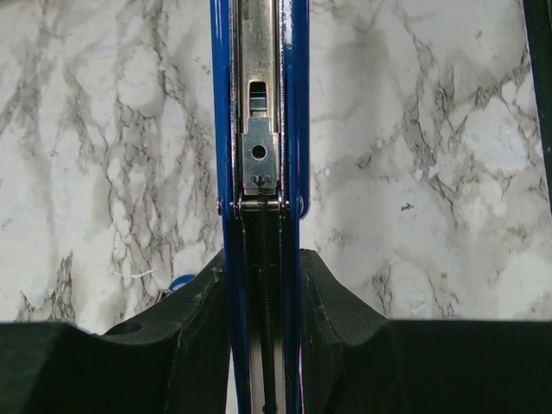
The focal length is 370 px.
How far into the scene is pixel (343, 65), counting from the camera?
About 30.9 centimeters from the camera.
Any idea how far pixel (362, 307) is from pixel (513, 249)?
That's roughly 20.8 centimeters.
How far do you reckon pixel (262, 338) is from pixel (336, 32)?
The distance is about 28.2 centimeters.
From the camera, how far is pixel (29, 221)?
35.2 centimeters.
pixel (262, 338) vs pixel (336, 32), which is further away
The more distant is pixel (336, 32).
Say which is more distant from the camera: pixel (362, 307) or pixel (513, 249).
I think pixel (513, 249).
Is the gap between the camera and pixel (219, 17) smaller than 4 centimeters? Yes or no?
no
